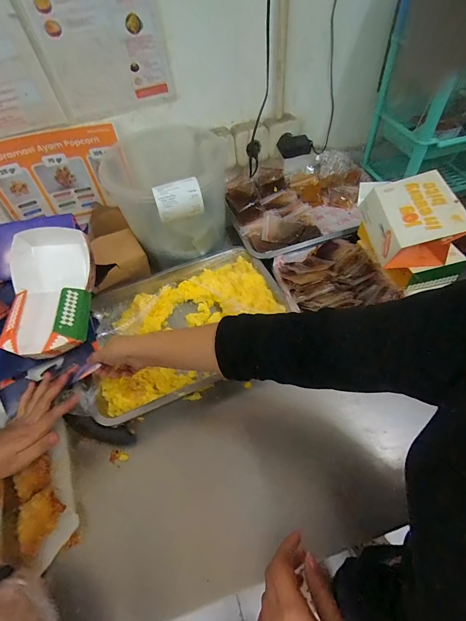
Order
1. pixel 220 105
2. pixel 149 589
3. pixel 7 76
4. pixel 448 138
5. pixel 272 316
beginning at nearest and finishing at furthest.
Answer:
pixel 272 316, pixel 149 589, pixel 7 76, pixel 448 138, pixel 220 105

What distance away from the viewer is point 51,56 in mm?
581

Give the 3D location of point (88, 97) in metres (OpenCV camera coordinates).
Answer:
(-0.294, -0.432, 0.639)

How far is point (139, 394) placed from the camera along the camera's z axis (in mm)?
531

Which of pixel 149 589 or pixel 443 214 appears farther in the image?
pixel 443 214

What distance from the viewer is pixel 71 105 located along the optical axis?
0.645 m

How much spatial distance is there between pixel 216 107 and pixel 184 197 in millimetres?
387

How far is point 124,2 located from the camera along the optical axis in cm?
55.3

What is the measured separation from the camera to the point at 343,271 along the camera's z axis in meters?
0.621

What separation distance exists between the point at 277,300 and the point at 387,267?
0.208 m

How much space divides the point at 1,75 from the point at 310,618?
904 mm

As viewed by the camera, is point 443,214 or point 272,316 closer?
point 272,316

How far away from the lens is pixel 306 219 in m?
0.758

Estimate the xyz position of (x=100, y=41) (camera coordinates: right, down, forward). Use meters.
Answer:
(-0.242, -0.494, 0.576)

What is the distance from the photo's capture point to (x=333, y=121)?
98.2cm

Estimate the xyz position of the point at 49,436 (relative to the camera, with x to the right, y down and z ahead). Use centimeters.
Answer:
(-27.2, 18.6, 46.6)

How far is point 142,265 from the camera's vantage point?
0.692 metres

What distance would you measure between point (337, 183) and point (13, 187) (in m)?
0.799

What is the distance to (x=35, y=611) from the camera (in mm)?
328

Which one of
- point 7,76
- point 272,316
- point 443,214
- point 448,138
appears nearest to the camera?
point 272,316

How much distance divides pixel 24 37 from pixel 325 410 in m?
0.830

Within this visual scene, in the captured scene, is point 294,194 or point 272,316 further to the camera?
point 294,194

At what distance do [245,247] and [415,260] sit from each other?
13.41 inches
